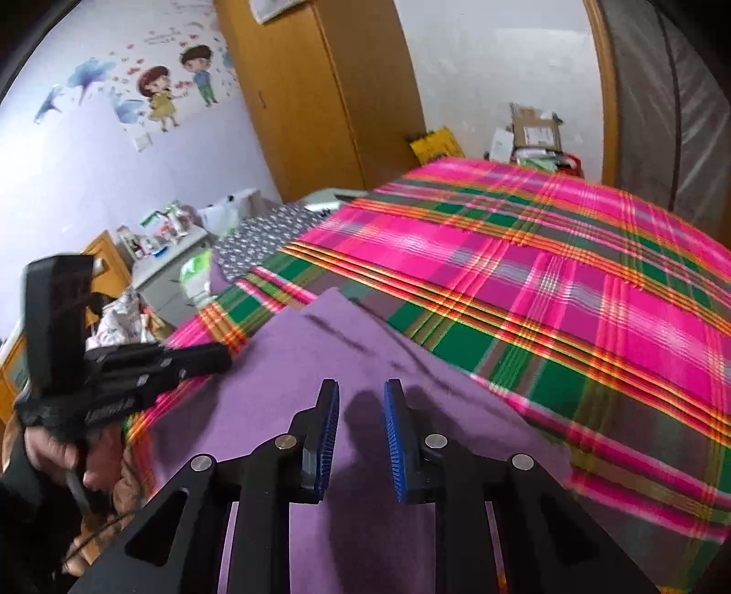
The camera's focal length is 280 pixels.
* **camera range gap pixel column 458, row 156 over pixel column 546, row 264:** 100 cm
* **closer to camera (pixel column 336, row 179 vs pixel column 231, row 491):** pixel column 231, row 491
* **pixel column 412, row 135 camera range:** 124 cm
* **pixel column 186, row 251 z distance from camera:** 101 cm
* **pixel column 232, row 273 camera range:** 53 cm
